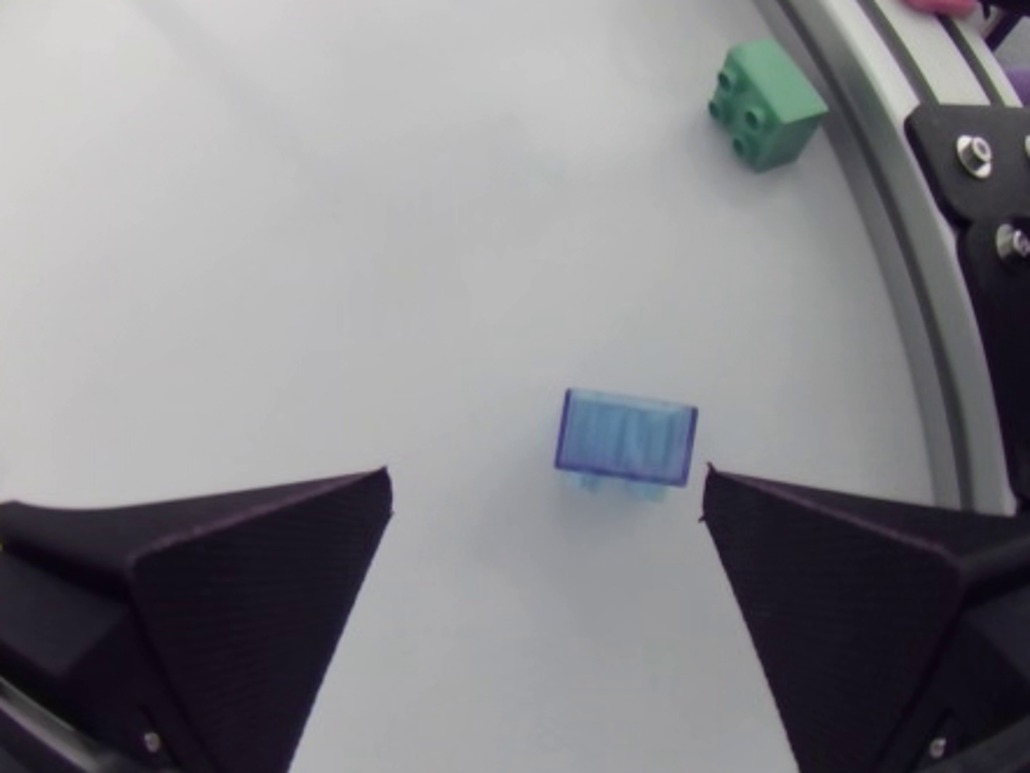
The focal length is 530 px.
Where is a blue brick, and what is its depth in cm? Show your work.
Pixel: (631, 440)
Opposite edges: (560, 435), (691, 454)
Span in the image = √((691 - 560)² + (454 - 435)²) = 132 px
Real span ≈ 3.1 cm
Distance = focal length · real span / span in the image = 530 · 3.1 / 132 = 12.4 cm
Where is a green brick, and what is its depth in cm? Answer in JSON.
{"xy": [767, 101], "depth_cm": 13.4}
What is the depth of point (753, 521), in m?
0.09
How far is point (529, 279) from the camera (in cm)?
16.0
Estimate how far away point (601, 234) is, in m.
0.16
